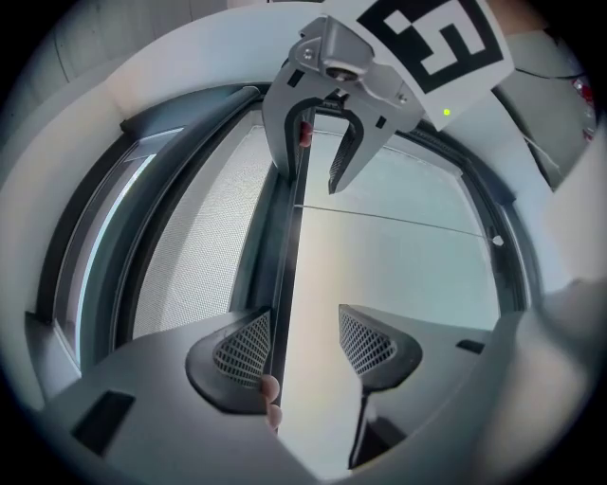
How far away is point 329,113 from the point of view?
314 millimetres

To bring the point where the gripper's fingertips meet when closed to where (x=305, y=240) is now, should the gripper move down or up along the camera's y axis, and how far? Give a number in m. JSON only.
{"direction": "up", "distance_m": 0.053}

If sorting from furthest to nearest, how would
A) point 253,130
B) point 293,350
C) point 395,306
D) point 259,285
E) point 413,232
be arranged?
1. point 253,130
2. point 413,232
3. point 395,306
4. point 293,350
5. point 259,285

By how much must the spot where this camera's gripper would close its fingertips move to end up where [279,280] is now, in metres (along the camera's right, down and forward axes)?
(-0.030, -0.018, 0.011)

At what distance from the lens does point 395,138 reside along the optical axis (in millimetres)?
339

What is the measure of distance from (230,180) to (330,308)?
28.2 centimetres

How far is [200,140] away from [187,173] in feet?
0.20

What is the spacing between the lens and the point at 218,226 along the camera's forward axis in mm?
207

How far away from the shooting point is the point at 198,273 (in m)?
0.17

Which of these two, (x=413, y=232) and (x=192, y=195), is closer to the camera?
(x=192, y=195)

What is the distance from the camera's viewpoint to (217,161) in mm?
230

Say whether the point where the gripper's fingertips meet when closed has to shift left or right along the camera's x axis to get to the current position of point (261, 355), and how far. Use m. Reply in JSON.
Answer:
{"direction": "left", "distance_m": 0.040}

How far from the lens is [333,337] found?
0.523 ft

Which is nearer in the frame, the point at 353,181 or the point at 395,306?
the point at 395,306

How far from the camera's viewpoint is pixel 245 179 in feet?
0.83

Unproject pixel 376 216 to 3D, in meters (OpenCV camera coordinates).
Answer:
(0.133, -0.044, 0.248)

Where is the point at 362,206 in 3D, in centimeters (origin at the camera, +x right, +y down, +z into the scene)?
(11.0, -6.4, 25.4)

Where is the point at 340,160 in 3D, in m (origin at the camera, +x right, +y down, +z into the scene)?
(0.037, -0.080, 0.130)

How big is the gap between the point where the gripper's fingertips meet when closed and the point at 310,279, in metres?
0.08

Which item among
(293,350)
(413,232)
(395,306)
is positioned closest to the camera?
(293,350)

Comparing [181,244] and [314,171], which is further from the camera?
[314,171]

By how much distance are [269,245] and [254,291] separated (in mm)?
42

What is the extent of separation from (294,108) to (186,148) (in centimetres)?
15.8

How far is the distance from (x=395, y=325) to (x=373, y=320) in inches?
0.57

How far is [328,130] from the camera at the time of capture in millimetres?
356

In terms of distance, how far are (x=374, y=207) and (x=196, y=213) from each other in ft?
1.04

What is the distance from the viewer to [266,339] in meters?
0.10
